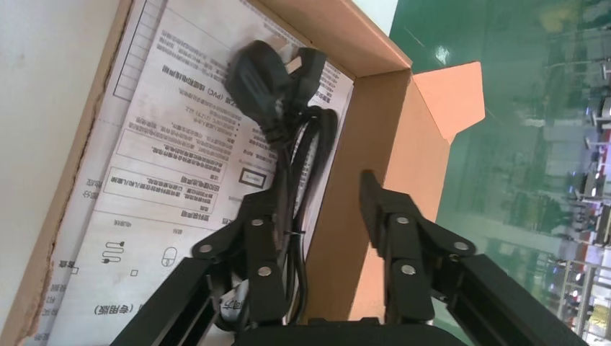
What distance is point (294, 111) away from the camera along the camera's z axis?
19.9 centimetres

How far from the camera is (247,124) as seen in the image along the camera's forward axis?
20.9 cm

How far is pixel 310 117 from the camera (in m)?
0.20

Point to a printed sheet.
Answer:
(166, 158)

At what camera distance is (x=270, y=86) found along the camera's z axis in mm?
186

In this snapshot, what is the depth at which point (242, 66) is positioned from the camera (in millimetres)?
183

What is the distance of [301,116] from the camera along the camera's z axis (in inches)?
7.93
